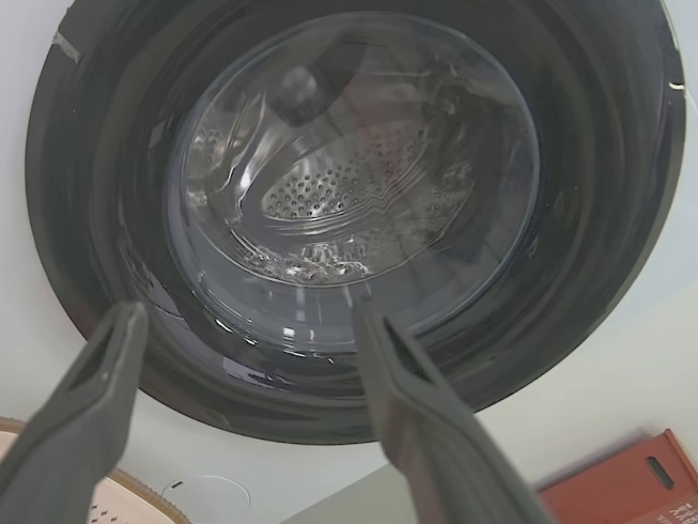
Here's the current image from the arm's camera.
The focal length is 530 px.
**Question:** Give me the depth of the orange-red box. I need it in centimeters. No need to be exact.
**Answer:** The range from the camera to the orange-red box is 131 cm.

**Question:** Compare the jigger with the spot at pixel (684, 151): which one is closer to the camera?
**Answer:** I don't see any jigger in this image.

